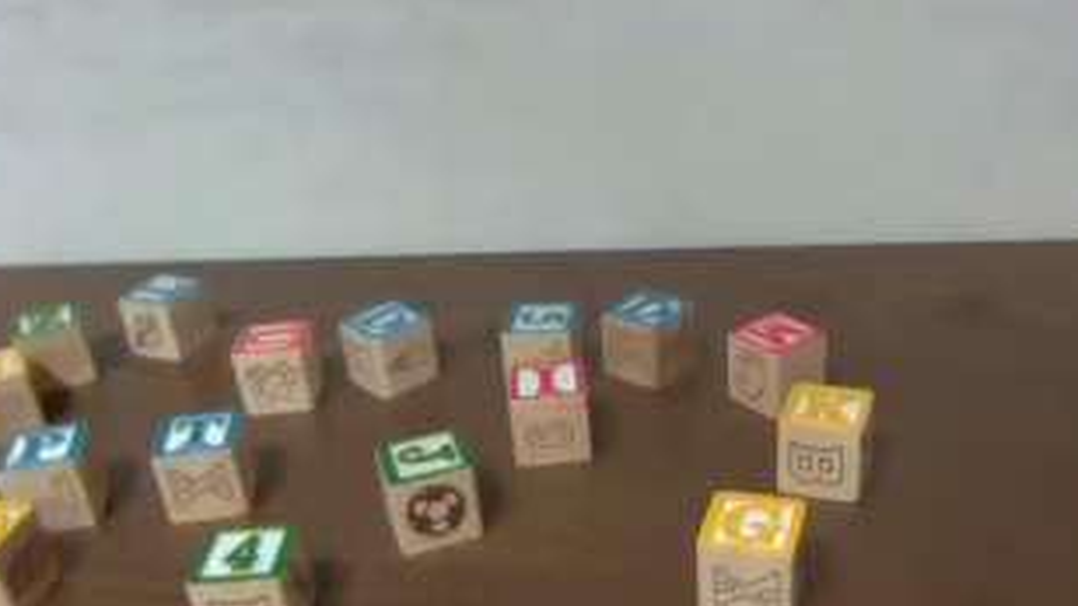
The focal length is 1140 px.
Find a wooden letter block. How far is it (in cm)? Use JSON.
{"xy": [750, 534], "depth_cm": 34.6}
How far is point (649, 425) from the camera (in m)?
0.464
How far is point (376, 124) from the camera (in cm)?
60.1
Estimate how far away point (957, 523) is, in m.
0.396
